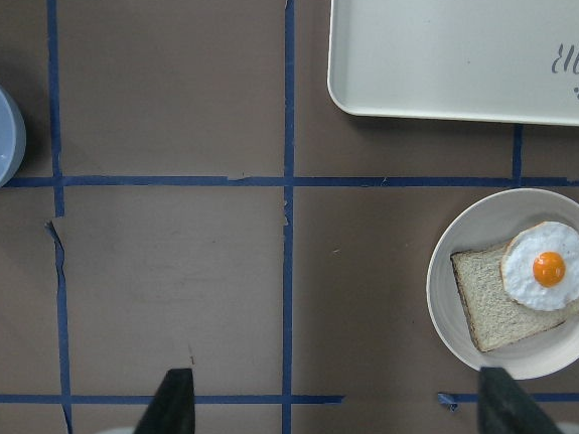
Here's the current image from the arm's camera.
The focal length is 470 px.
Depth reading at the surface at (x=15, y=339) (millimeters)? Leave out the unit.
505
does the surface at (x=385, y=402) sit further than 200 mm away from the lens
Yes
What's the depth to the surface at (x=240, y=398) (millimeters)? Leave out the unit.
513
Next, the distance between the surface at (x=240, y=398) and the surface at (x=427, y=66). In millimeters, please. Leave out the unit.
405
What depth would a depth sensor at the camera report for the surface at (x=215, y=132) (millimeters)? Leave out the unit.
484
